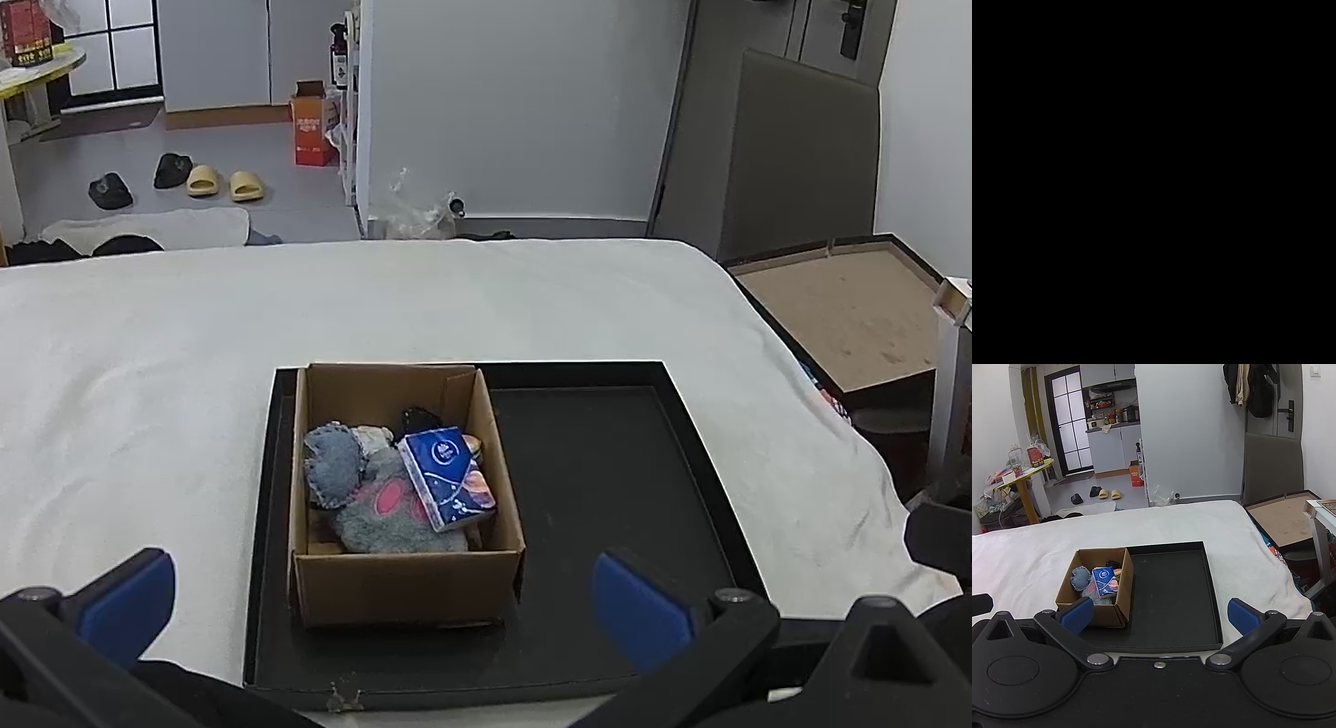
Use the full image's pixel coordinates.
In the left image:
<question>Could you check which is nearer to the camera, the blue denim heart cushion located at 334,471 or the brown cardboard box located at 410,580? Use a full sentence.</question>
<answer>Of the blue denim heart cushion located at 334,471 and the brown cardboard box located at 410,580, the shallower in depth is the brown cardboard box.</answer>
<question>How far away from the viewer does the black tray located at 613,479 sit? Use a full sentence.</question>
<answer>In camera coordinates, the black tray located at 613,479 has a depth of 59.4 centimetres.</answer>
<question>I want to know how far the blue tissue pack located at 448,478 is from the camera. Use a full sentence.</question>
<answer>The camera is separated from the blue tissue pack located at 448,478 by 46.8 centimetres.</answer>
